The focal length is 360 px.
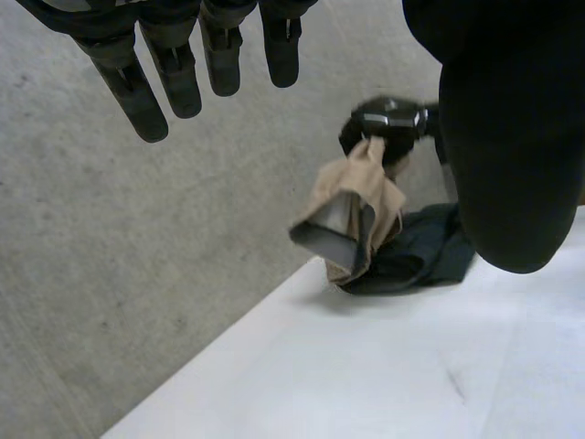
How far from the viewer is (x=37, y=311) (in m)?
0.548

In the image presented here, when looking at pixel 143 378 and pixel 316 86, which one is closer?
pixel 143 378

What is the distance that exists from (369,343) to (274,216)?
18.97 inches

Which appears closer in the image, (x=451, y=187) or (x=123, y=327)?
(x=123, y=327)

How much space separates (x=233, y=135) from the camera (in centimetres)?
85.7

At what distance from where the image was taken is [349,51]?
125.6cm

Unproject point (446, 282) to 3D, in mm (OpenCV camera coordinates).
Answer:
(230, 90, 537)

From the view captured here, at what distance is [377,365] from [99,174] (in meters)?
0.560

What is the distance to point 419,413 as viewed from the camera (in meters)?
0.343

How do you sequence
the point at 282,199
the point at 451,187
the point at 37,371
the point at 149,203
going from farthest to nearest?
the point at 451,187, the point at 282,199, the point at 149,203, the point at 37,371

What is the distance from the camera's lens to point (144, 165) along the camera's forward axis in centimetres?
69.9

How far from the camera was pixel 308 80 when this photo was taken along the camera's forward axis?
1.079 metres

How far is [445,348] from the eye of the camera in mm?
409

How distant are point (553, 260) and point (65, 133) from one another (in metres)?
0.782

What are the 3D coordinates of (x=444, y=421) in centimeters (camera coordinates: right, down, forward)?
(13.7, 18.1, 32.3)

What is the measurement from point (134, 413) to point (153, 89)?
24.06 inches

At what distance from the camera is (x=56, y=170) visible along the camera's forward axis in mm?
596

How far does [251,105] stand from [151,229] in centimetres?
41.6

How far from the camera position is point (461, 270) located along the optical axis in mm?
530

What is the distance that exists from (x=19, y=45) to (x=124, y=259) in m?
0.393

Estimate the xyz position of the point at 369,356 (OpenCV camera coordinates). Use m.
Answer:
(0.097, 0.170, 0.455)

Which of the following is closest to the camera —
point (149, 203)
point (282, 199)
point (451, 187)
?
point (149, 203)

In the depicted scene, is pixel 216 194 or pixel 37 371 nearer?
pixel 37 371
